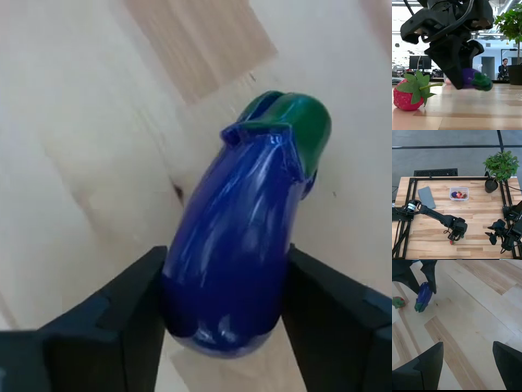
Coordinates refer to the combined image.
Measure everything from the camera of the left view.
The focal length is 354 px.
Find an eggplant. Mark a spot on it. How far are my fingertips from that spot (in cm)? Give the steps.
Where the fingertips would meet: pixel (220, 261), depth ≈ 11.0 cm
Eggplant: pixel (238, 250), depth ≈ 8.0 cm
Forward = object depth − fingertip depth = 8.0 − 11.0 = -3.0 cm
Right of the fingertips ≈ 0.1 cm
Down from the fingertips ≈ -0.8 cm
Straight-line distance = √(forward² + right² + down²) = √((-3.0)² + 0.1² + (-0.8)²) = 3.1 cm
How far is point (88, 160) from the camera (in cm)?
12.1
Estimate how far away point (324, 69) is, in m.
0.12
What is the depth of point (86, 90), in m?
0.12
